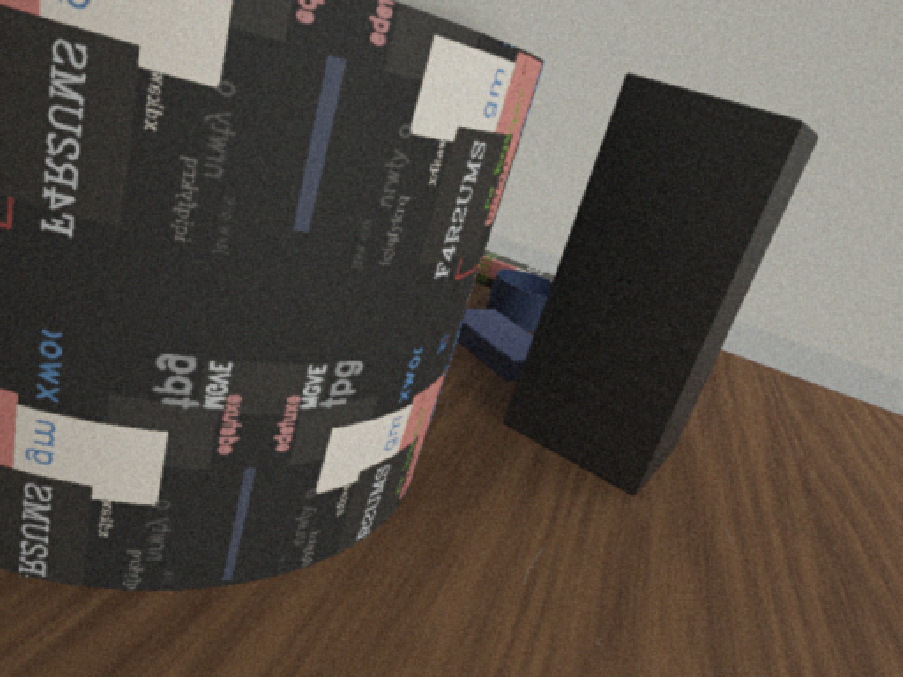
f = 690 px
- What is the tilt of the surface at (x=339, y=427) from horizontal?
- 89°
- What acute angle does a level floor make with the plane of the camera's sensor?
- 69°
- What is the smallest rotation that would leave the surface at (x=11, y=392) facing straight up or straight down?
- 90°
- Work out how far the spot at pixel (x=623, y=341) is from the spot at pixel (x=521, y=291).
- 15.0 cm
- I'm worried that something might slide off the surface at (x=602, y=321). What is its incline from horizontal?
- 90°
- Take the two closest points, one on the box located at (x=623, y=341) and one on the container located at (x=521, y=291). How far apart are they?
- 7.8 cm
